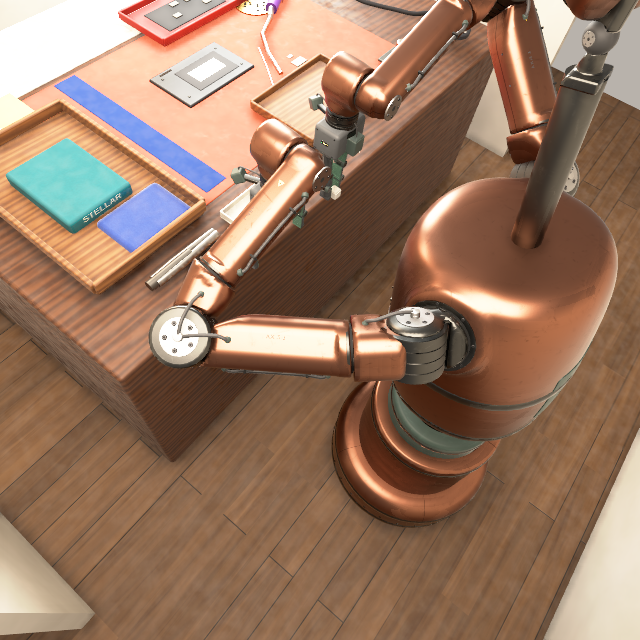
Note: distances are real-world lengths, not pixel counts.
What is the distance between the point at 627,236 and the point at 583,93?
219.2 centimetres

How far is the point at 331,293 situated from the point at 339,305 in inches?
2.71

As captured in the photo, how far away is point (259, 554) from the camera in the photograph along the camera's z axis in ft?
5.365

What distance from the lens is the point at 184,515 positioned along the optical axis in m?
1.674

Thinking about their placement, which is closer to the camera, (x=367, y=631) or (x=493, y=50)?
(x=493, y=50)

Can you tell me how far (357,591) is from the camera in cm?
160.7

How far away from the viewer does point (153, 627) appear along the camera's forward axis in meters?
1.512

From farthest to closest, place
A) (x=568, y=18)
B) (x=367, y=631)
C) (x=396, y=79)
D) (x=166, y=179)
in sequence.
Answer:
(x=568, y=18) > (x=367, y=631) > (x=166, y=179) > (x=396, y=79)

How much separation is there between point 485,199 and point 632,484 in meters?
1.348

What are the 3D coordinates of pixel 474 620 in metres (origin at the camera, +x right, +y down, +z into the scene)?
(0.484, 0.942, 1.594)

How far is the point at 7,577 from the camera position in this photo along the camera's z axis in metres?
1.177

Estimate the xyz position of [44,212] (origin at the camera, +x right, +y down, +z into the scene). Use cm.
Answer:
(-71.4, -27.9, 131.9)

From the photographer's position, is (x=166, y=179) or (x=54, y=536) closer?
(x=166, y=179)

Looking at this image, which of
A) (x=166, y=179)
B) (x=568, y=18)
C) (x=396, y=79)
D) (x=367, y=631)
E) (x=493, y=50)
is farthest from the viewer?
(x=568, y=18)

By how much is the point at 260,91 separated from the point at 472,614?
5.926 ft

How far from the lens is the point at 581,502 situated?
71.20 inches

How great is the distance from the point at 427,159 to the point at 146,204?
3.981 ft

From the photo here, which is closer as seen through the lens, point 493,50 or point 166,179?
point 493,50

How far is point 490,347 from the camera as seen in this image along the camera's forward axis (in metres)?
0.815

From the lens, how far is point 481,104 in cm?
255.7

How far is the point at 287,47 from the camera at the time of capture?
5.887 ft

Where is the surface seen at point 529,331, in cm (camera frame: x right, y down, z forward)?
(32.4, 1.8, 78.6)

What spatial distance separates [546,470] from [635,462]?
302mm
